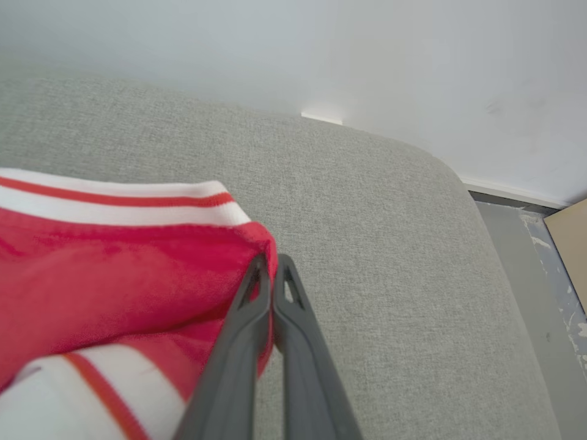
Q1. Depth reading at the surface at (502, 166) in centimeters? Answer in a sentence.
A1. Seen from the camera, the surface at (502, 166) lies at a depth of 70 cm.

Q2. Give the depth of the surface at (164, 65) relative to the camera. Use centimeters. Answer in a sentence.
A2. The surface at (164, 65) appears at a camera distance of 43 cm.

Q3. What distance is the surface at (376, 408) from the camera at in centimeters? Tell me briefly.
A3. The surface at (376, 408) is at a depth of 17 cm.

Q4. Distance from camera: which is greater, the surface at (430, 66) or the surface at (187, 126)? Answer in a sentence.
A4. Given the surface at (430, 66) and the surface at (187, 126), the farther one from the lens is the surface at (430, 66).

